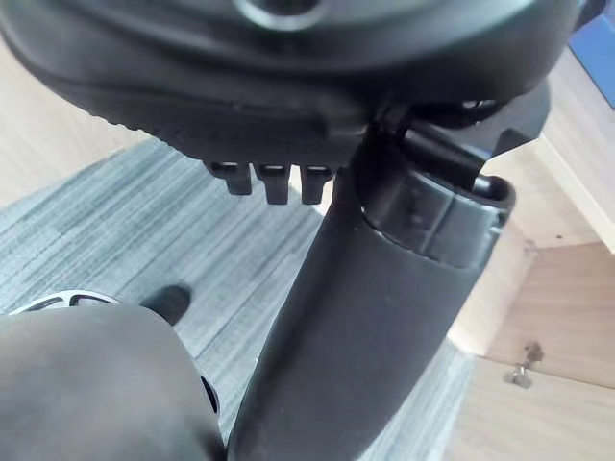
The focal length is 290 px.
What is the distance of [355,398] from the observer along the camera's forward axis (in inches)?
2.50

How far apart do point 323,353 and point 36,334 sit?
0.14 meters

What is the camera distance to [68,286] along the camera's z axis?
0.49 metres

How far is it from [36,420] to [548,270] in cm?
90.3

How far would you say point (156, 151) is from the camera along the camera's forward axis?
0.57 m

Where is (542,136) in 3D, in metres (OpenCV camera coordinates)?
(0.205, -0.100, 0.265)

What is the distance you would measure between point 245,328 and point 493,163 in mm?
689

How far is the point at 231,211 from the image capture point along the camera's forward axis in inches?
23.84

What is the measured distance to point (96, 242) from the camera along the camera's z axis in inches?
20.36

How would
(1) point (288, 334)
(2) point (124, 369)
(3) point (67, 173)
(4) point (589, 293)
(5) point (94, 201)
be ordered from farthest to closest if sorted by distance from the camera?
(4) point (589, 293)
(5) point (94, 201)
(3) point (67, 173)
(2) point (124, 369)
(1) point (288, 334)

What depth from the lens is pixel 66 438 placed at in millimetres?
92

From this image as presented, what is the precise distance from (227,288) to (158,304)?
0.12m

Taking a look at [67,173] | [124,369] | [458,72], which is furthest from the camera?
[67,173]

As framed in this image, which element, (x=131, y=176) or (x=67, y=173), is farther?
(x=131, y=176)

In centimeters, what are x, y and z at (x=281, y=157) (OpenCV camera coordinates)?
(-1.0, -2.3, 7.6)

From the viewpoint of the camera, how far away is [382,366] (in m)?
0.06

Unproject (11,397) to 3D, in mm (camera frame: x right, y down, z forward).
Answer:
(-102, 50, 93)

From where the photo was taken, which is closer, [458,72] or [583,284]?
[458,72]

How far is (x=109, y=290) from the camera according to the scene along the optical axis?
514 millimetres

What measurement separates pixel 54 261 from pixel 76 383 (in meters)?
0.53

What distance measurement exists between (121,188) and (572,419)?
0.90 m

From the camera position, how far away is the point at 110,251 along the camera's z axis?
0.52 m

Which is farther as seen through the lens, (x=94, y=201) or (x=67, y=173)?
(x=94, y=201)
